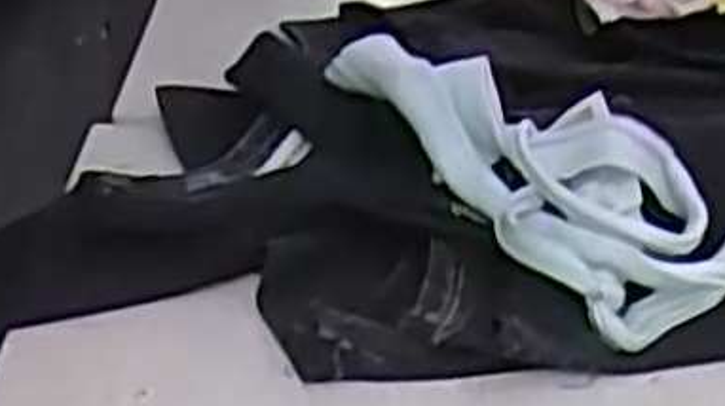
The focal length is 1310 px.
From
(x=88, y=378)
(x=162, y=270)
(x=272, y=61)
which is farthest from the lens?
(x=272, y=61)

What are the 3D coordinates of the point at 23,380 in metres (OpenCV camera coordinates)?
(-0.157, 0.082, 0.605)

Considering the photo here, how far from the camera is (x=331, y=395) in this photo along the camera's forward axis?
608 mm

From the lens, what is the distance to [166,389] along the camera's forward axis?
1.995 ft

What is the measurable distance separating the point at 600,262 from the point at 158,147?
31.6 cm

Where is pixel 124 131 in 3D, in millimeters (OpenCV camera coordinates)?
(-148, -44, 810)

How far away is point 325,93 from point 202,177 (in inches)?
5.63

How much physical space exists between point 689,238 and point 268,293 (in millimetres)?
222

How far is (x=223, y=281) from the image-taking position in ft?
2.204

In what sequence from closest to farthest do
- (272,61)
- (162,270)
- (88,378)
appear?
(88,378), (162,270), (272,61)

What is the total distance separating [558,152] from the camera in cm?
72.6

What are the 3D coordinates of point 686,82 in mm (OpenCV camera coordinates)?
(207, -77, 838)

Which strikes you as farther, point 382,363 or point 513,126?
point 513,126

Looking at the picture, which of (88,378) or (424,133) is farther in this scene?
(424,133)

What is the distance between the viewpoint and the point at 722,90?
82.6 cm

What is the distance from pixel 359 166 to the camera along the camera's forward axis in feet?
2.440

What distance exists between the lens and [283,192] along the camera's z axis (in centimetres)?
72.7

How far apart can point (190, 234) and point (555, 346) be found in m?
0.192

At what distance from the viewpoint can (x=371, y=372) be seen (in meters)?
0.620

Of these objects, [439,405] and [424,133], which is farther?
[424,133]

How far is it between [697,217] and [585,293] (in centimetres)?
8.8

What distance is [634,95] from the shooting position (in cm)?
82.8

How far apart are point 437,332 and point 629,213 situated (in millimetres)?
137
